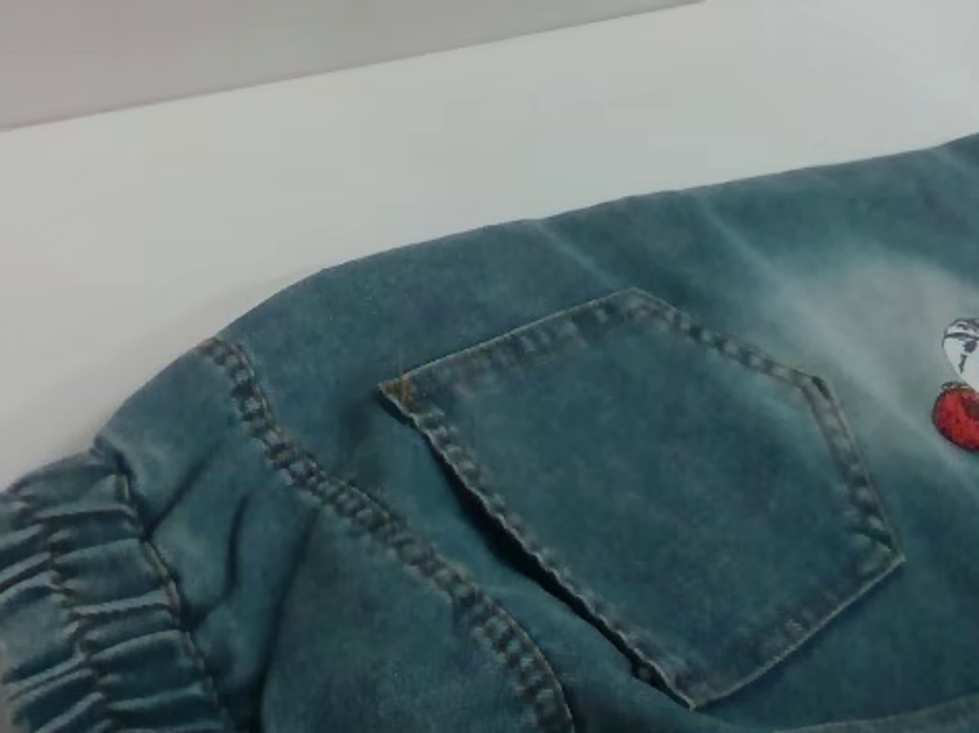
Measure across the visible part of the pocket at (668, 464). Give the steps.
Real size ≈ 13.3 cm
Endpoints: (547, 318), (809, 634)
Size in the image = sqrt((809 - 547)^2 + (634 - 318)^2) = 410 px
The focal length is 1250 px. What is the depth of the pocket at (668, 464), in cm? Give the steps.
Distance from the camera = focal length * real size / size in the image = 1250 * 13.3 / 410 = 40.5 cm
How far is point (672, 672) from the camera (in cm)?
34.0
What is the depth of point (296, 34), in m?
0.46
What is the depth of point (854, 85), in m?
0.60
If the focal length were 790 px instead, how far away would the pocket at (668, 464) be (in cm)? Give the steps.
Distance from the camera = focal length * real size / size in the image = 790 * 13.3 / 410 = 25.6 cm
